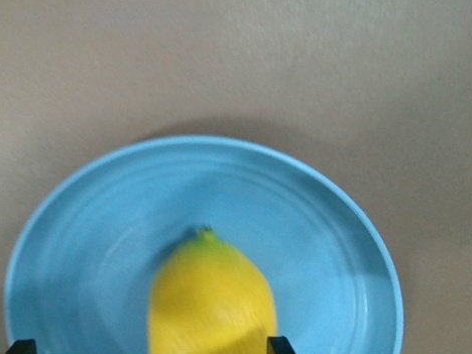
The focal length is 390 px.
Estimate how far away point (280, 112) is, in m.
0.193
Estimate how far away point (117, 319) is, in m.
0.227
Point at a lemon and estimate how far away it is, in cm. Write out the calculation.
Position in the image: (211, 321)
Edges: (148, 328), (275, 328)
Size in the image = 275 - 148 = 127 px
Real size: about 5.9 cm
Distance from the camera = focal length * real size / size in the image = 390 * 5.9 / 127 = 18.1 cm
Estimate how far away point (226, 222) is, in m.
0.203
